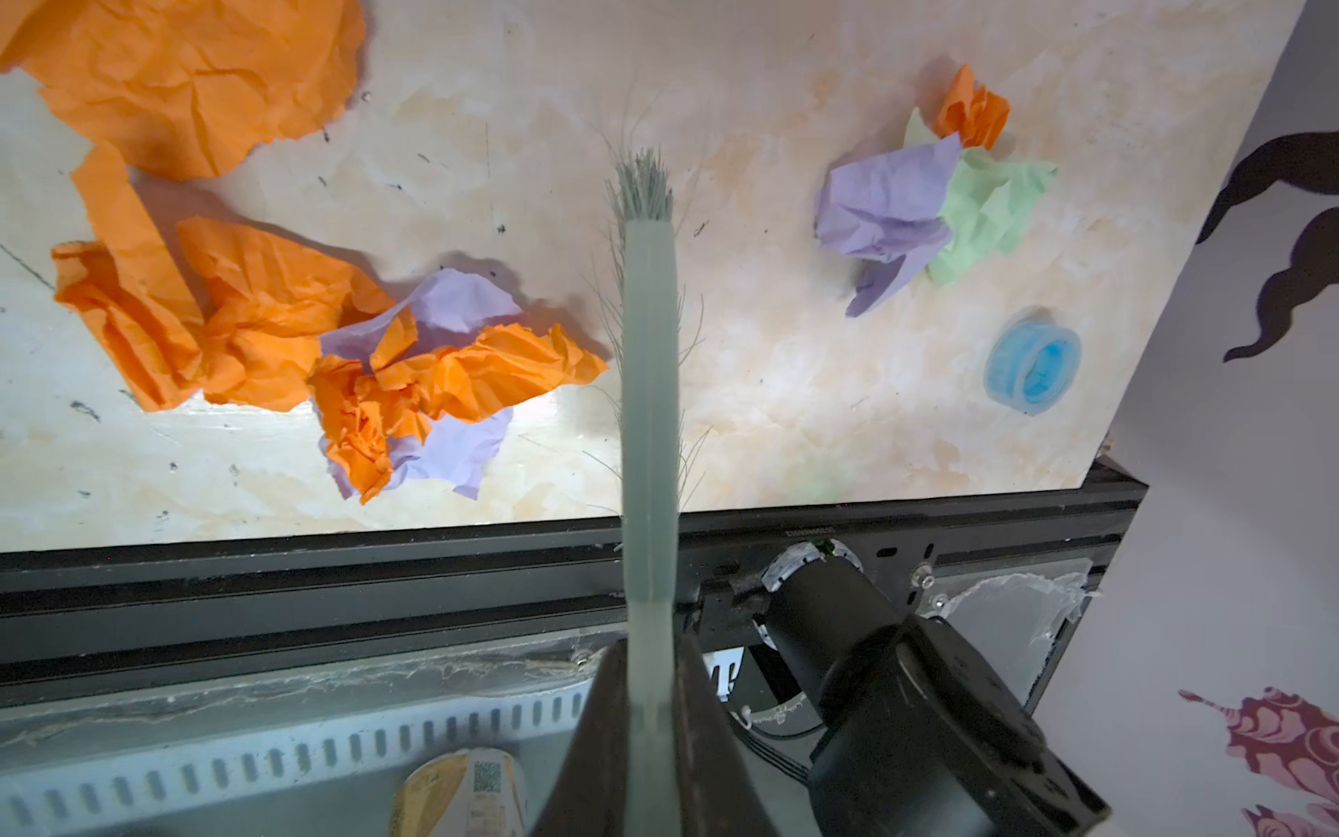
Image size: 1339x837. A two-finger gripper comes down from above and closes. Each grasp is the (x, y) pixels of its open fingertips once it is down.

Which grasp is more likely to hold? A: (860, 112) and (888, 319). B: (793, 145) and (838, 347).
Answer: A

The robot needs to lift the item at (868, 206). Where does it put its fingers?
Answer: [[891, 118], [946, 297]]

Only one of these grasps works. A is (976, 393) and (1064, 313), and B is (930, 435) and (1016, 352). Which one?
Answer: A

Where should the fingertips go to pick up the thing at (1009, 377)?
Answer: [[995, 422], [1052, 303]]

